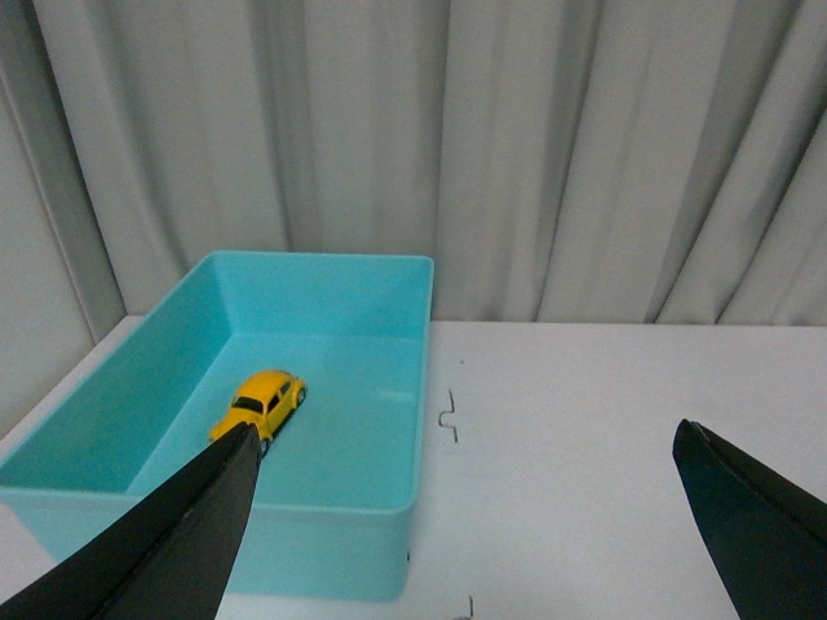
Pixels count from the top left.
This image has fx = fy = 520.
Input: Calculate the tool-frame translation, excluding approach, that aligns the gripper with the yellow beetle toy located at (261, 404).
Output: 0.131 metres to the left, 0.200 metres down
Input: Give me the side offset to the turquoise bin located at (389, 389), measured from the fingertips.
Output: 0.031 metres to the left
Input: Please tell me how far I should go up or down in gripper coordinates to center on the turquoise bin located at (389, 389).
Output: 0.244 metres down
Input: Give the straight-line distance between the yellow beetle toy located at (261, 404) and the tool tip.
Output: around 0.344 metres
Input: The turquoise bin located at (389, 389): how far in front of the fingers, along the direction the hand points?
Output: around 0.325 metres
